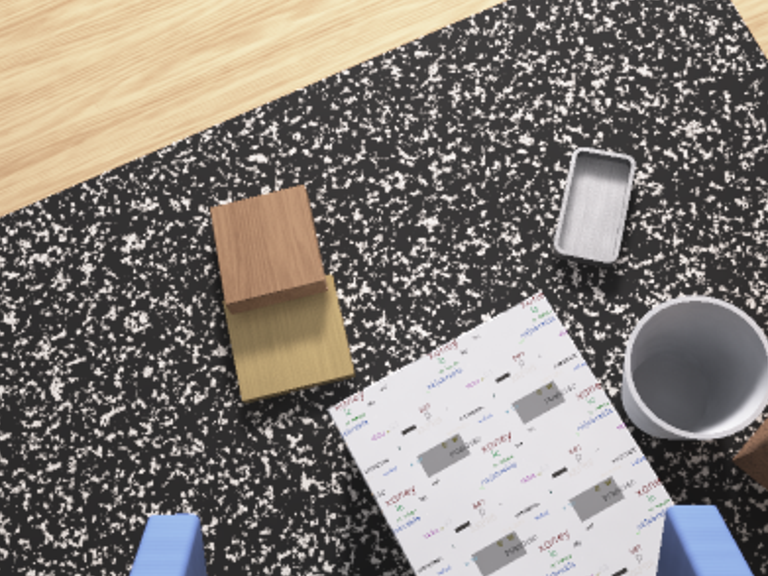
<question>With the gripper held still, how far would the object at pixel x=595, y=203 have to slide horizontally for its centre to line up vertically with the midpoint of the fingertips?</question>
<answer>Around 24.9 cm</answer>
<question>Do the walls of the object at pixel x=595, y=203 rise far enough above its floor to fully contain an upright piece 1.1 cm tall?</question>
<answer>Nope</answer>
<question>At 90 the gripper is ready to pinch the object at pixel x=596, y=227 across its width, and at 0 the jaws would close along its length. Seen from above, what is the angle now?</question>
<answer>Around 75 deg</answer>
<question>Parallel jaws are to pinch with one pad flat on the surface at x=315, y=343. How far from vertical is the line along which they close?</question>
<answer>Around 0 deg</answer>
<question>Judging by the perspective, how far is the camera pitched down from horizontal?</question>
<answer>Around 72 deg</answer>
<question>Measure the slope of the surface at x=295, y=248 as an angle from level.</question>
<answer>Around 9 deg</answer>
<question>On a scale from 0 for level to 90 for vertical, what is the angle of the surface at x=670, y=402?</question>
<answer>Around 0 deg</answer>
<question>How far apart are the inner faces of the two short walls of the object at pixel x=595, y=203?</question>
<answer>Around 7.1 cm</answer>
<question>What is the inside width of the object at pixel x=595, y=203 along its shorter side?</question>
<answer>Around 3.6 cm</answer>
